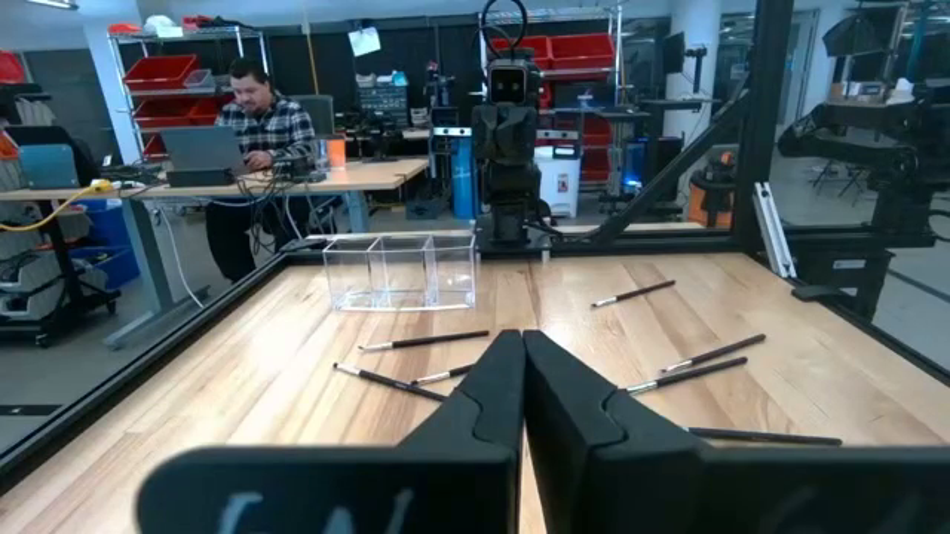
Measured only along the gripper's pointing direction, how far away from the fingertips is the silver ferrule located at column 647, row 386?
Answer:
Roughly 0.264 metres.
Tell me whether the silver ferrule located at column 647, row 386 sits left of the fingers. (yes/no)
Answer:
No.
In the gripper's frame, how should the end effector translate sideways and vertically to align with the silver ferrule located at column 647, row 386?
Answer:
Right 0.137 metres; down 0.183 metres.
